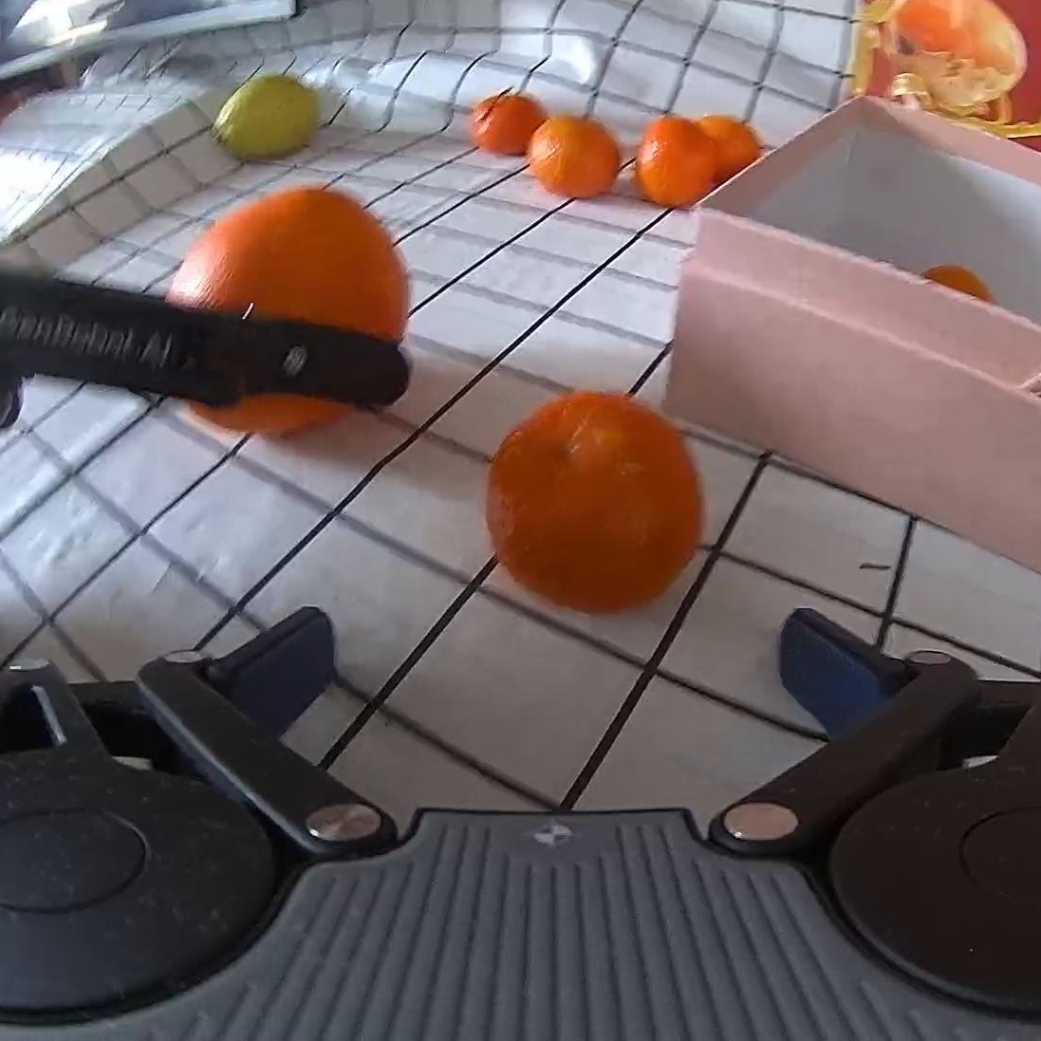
[request] Suppose you list the objects from nearest to farthest relative to the camera. Is the small orange at pixel 594,498 listed earlier than the smaller orange at pixel 505,121? Format: JSON
[reply] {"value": "yes"}
[request] The pink box at pixel 810,349 would vanish from the frame earliest under a pan in which direction, left or right? Format: JSON
[reply] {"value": "left"}
[request] Is there more horizontal room between the pink box at pixel 810,349 and the left edge of the photo than between it and the right edge? Format: JSON
[reply] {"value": "yes"}
